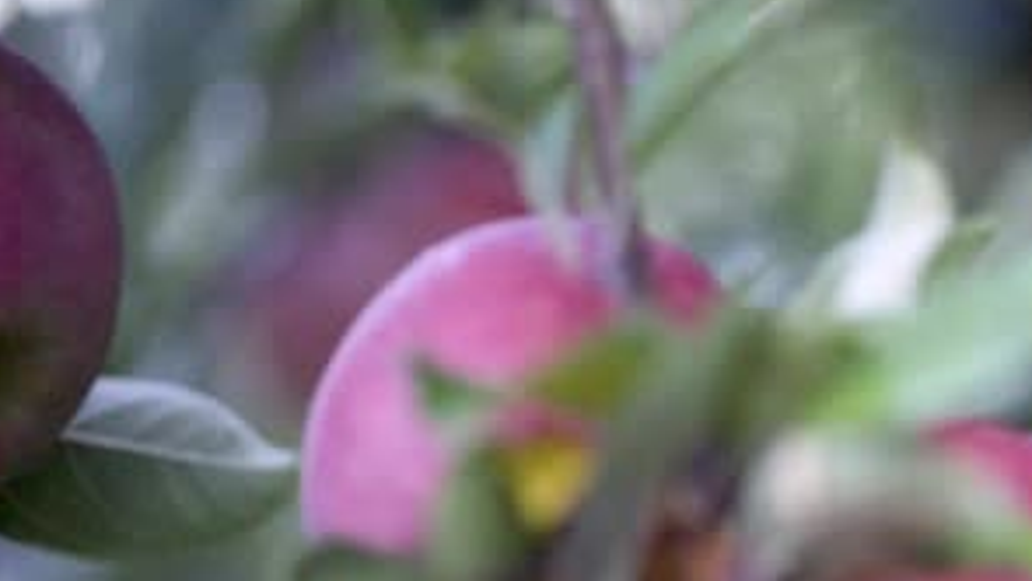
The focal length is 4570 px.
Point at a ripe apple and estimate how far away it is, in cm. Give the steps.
Position in the image: (463, 334)
Opposite edges: (302, 495), (596, 236)
Size in pixels = √((596 − 302)² + (495 − 236)²) = 392 px
True size ≈ 5.8 cm
Distance from the camera = focal length × true size / size in pixels = 4570 × 5.8 / 392 = 67.6 cm
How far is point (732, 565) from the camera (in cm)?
64.8
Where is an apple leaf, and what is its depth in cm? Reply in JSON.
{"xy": [900, 523], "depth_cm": 62.6}
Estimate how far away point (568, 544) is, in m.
0.641
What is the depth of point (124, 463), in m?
0.764
